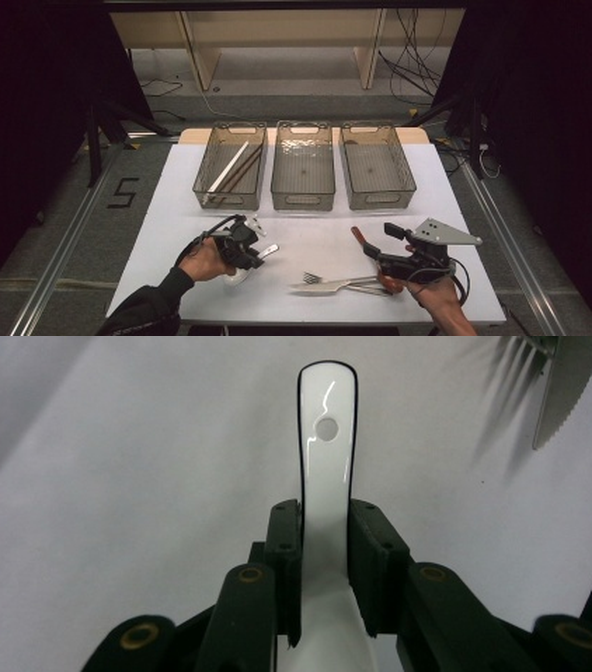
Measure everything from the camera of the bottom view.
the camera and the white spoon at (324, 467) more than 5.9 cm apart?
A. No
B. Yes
B
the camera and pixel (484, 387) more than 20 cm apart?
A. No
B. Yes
A
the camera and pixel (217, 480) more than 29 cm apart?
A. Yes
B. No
B
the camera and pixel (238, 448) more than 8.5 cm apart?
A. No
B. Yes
B
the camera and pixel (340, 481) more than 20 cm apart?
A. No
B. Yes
A
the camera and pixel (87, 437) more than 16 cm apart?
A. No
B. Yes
A
